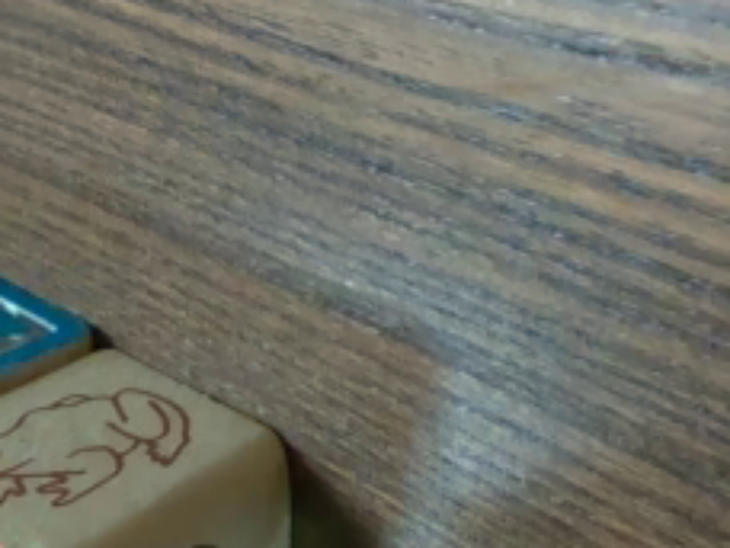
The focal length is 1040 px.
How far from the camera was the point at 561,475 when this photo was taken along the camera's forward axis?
0.09 metres

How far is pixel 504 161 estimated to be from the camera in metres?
0.08

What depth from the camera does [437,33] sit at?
0.257 ft

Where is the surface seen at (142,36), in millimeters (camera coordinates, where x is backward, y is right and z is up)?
(-98, -21, 22)

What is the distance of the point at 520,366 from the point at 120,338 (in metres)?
0.05

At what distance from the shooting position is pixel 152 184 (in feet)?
0.34

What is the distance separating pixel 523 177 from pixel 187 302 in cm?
4.4

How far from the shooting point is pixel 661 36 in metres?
0.07

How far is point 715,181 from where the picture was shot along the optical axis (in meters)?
0.07

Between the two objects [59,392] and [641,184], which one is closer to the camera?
[641,184]

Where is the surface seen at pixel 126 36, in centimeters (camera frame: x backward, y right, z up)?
(-10.0, -2.3, 2.3)

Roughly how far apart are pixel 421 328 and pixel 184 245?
0.03 metres

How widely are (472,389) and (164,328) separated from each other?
39 mm

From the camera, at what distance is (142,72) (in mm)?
100

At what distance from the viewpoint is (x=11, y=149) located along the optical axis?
119 millimetres

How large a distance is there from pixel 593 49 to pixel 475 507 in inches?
1.63

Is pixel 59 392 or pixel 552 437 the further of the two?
pixel 59 392

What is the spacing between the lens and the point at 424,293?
0.286 feet

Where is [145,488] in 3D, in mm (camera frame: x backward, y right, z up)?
(-96, -21, -20)
